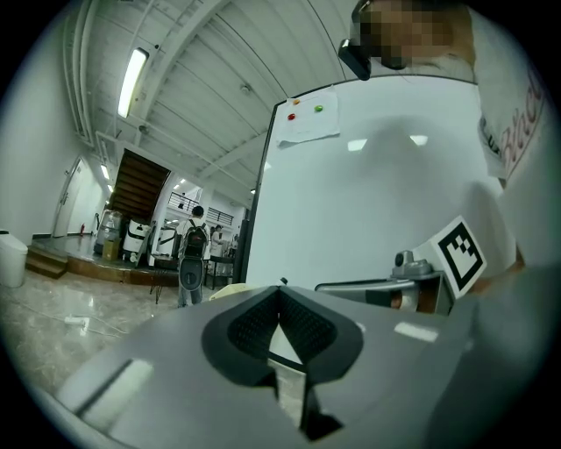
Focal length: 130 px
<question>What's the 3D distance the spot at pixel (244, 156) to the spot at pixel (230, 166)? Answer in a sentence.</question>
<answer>It comes to 1.8 feet.</answer>
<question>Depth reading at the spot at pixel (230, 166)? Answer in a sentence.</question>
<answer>I'd estimate 8.7 feet.</answer>
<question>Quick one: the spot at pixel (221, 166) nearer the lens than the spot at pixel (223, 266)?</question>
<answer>yes</answer>
